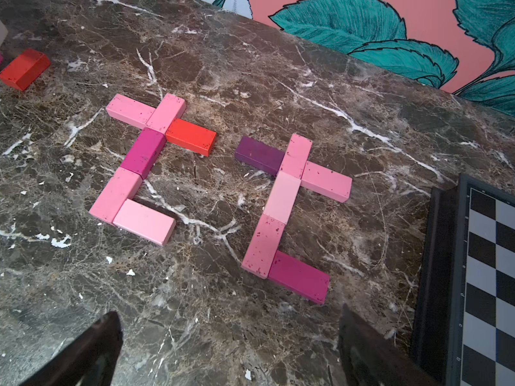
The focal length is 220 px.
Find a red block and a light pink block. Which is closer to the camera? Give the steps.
Red block: pixel (31, 63), depth ≈ 30.9 cm
Light pink block: pixel (139, 219), depth ≈ 23.9 cm
Comparison: 23.9 < 30.9
Closer: light pink block
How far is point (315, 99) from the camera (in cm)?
34.1
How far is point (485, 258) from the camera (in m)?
0.224
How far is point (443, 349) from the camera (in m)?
0.195
